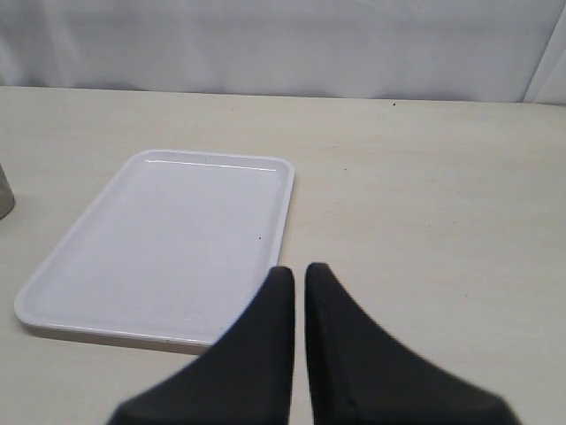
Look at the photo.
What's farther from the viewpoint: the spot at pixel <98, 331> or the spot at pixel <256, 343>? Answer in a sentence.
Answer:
That would be the spot at pixel <98, 331>.
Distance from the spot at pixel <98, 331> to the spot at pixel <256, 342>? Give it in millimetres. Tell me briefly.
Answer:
About 282 mm.
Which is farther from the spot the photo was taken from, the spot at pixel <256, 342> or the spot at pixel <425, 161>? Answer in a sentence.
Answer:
I think the spot at pixel <425, 161>.
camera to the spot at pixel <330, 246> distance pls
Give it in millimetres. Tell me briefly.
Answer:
402 mm.
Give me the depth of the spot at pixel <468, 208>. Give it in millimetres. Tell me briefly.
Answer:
455 mm from the camera.
